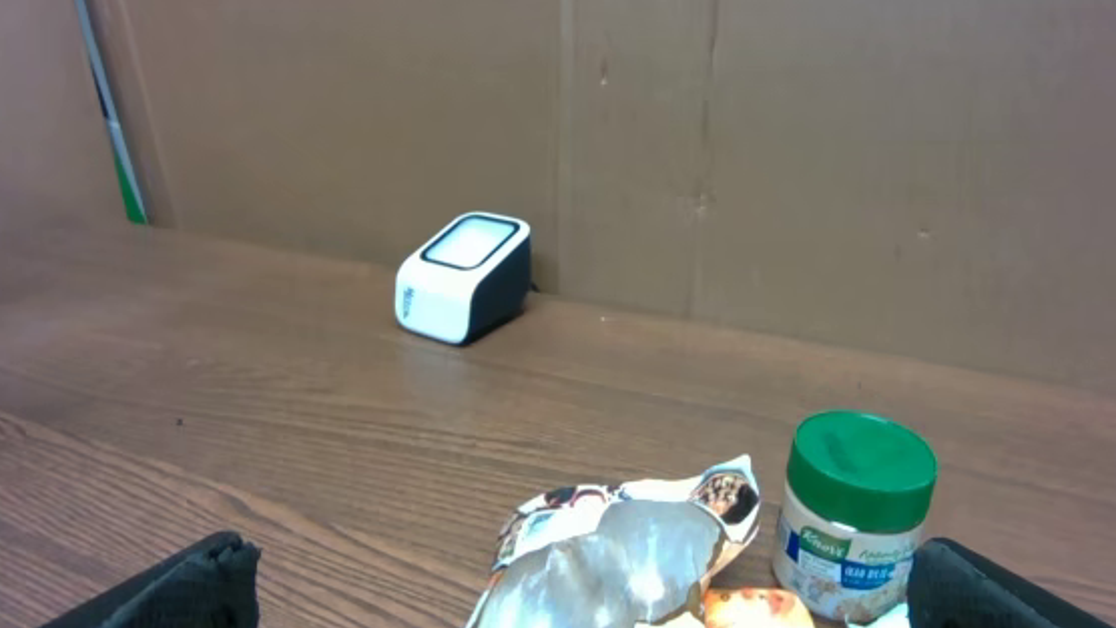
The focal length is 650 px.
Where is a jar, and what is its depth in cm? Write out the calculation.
Position in the image: (860, 464)
Edge pixels: (823, 617), (876, 415)
Size in pixels = √((876 - 823)² + (617 - 415)²) = 209 px
Actual size ≈ 10.2 cm
Distance = focal length · actual size / size in pixels = 650 · 10.2 / 209 = 31.7 cm
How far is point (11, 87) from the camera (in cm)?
87.3
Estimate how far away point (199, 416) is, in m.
0.470
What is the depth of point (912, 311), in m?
0.572
